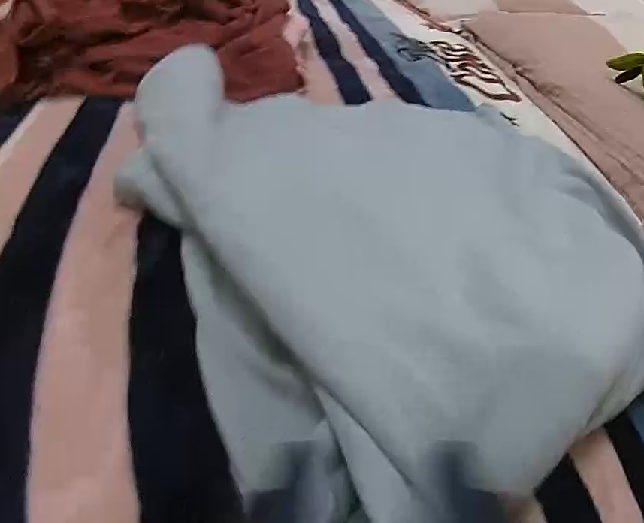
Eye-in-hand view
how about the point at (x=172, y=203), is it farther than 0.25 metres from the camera no
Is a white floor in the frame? no
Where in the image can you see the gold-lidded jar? I don't see the gold-lidded jar anywhere in the frame.
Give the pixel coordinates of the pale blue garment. (x=415, y=279)
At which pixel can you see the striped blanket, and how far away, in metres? (x=1, y=294), 0.159 metres
